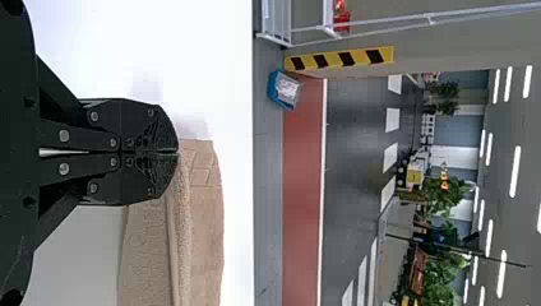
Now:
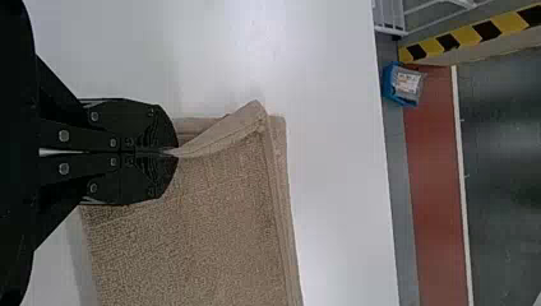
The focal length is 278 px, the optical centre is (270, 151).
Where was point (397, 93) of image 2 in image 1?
[279, 97]
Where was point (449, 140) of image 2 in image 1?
[316, 140]
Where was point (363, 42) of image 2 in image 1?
[242, 78]
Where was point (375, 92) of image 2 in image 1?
[248, 115]
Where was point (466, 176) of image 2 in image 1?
[326, 169]
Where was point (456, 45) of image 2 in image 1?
[326, 65]
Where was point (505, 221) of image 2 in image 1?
[349, 205]
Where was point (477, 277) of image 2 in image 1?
[326, 249]
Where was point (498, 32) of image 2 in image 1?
[353, 62]
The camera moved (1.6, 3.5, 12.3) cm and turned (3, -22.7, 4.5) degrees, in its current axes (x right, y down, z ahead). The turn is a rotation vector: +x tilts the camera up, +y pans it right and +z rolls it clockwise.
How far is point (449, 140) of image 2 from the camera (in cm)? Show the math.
In image 1: (316, 140)
Lens distortion: small
Corrected for the turn = (316, 140) rotated by (-3, 22.7, -4.5) degrees = (443, 145)
Parallax in x = 443 − 449 = -6 px, too small to triangulate
Depth ≈ 234.1 cm
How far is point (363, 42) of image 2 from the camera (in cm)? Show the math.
In image 1: (242, 78)
Lens distortion: small
Corrected for the turn = (242, 78) rotated by (-3, 22.7, -4.5) degrees = (349, 89)
Parallax in y = 89 − 42 = 47 px
Pixels from centre = 89 − 151 = -62 px
Depth = (focal length × move down − pixels from centre × move ahead) ÷ parallax = (278 × 3.5 − (-62) × 12.3) ÷ 47 = (973 − (-762.6)) ÷ 47 = 1735.6 ÷ 47 = 36.9 cm
